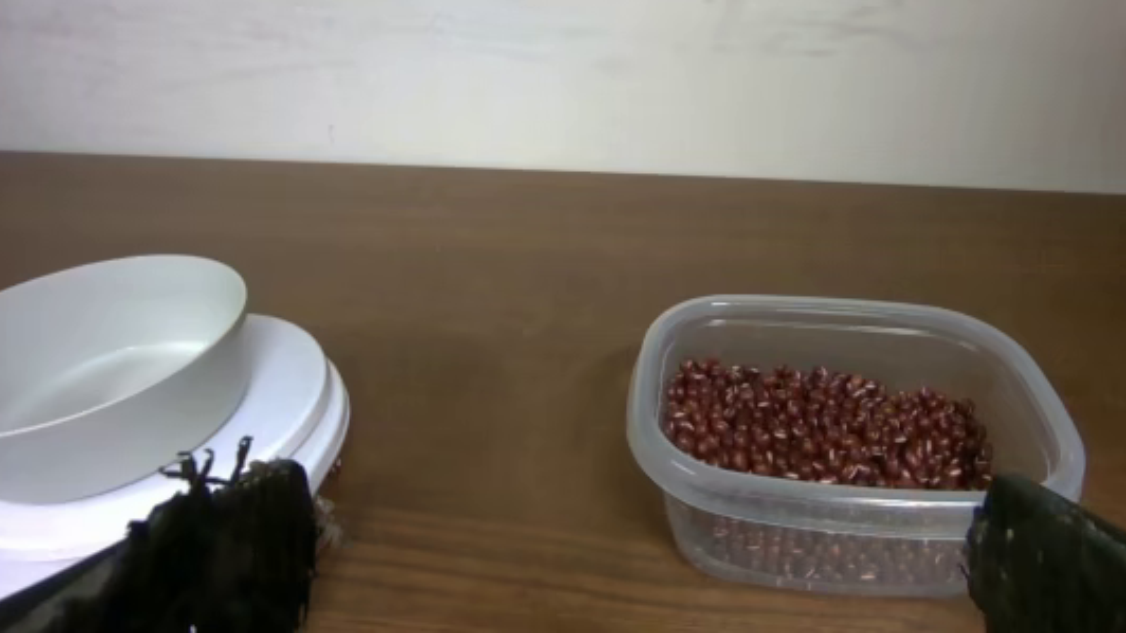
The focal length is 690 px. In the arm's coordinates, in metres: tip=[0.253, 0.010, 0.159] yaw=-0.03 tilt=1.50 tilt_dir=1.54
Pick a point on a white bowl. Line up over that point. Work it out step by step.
White bowl: pixel (98, 373)
Where the gripper would land: below the picture
Offset right in the picture ≈ -0.259 m
Offset up in the picture ≈ 0.180 m
Picture right, in the arm's axes = (cos(yaw), sin(yaw)) = (cos(-0.03), sin(-0.03)) = (1.000, -0.030)
Picture up, in the arm's axes = (-sin(yaw), cos(yaw)) = (0.030, 1.000)
Move = offset right × picture right + offset up × picture up = -0.259 × (1.000, -0.030) + 0.180 × (0.030, 1.000) = (-0.254, 0.188) m
New position = tip + move = (0.253, 0.010) + (-0.254, 0.188) = (-0.001, 0.198) m
Length of the move = √((-0.254)² + 0.188²) = 0.316 m
Lined up to begin with (within 0.02 m)? 0.316 ≥ 0.02, so no
